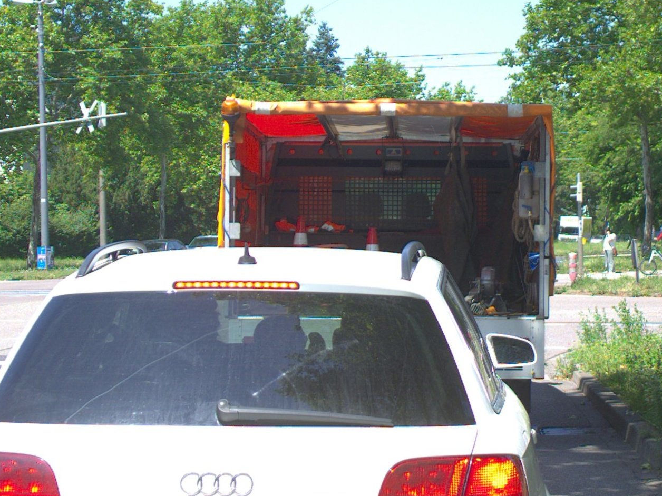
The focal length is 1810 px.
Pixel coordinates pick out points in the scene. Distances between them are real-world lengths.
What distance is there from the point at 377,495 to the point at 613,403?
1083 centimetres

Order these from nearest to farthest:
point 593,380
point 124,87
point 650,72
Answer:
point 593,380, point 650,72, point 124,87

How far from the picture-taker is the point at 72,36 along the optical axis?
75.2m

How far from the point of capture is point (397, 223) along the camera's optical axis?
15.0 m

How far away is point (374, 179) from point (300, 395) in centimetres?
908

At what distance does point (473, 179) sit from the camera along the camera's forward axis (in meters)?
13.6

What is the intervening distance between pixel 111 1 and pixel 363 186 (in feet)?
207

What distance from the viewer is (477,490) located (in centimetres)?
439

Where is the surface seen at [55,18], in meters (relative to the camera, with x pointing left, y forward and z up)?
(11.61, 76.28, 9.63)

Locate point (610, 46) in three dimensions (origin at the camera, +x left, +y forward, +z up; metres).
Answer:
(-11.16, 71.95, 7.99)

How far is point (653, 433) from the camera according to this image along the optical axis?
12163 millimetres

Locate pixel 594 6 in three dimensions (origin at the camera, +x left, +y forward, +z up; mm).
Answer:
(-9929, 67995, 9054)

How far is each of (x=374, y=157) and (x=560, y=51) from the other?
55.6 m

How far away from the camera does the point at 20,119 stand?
7470cm

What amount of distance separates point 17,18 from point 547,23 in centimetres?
2402

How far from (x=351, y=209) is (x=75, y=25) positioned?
62015mm

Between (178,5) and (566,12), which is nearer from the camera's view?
(566,12)

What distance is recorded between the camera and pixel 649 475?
11246 millimetres

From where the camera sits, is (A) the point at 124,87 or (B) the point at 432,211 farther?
(A) the point at 124,87

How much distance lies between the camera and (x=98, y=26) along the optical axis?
76.6 meters

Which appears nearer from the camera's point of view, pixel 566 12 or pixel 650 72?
pixel 650 72

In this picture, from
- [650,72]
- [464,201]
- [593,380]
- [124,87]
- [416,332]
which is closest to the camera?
[416,332]

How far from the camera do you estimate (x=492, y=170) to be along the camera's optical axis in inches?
591
